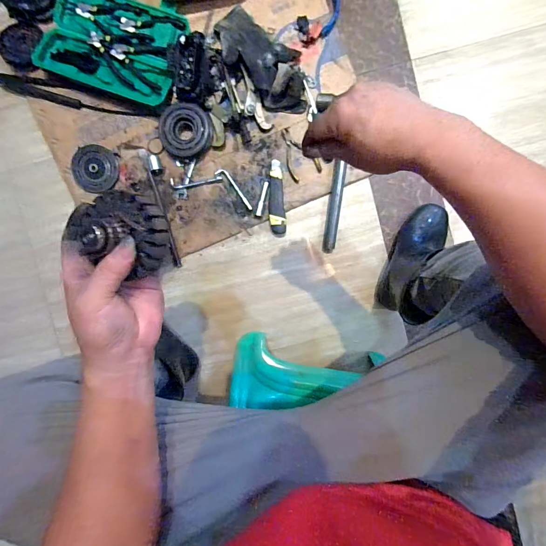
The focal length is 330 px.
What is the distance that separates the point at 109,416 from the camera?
0.29 meters

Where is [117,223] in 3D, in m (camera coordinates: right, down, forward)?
(-0.130, -0.041, 0.277)

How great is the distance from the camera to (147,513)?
317 mm

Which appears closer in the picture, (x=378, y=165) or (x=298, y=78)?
(x=378, y=165)

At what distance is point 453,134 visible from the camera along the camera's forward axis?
0.851 feet

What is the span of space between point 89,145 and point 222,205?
1.111 ft

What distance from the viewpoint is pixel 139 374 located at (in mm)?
302

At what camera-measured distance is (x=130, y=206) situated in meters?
0.28

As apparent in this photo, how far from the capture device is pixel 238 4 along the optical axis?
74.0 cm

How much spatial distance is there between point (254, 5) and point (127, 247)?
29.43 inches

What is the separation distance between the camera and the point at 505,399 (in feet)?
1.05

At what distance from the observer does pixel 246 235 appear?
30.22 inches

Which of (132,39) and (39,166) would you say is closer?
(132,39)

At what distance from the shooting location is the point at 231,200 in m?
0.76

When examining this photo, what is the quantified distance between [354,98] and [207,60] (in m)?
0.57

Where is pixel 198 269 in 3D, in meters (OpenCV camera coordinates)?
(-0.175, -0.007, 0.779)

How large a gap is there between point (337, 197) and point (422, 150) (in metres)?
0.46

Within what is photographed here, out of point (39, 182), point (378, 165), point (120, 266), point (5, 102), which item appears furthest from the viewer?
point (39, 182)

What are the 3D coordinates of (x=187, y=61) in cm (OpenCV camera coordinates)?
(-17.6, -43.2, 67.8)

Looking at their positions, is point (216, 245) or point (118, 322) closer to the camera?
point (118, 322)

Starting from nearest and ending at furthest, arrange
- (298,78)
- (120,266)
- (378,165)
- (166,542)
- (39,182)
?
(120,266) → (378,165) → (166,542) → (298,78) → (39,182)

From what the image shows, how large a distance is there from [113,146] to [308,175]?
456mm

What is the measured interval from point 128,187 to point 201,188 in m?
0.17
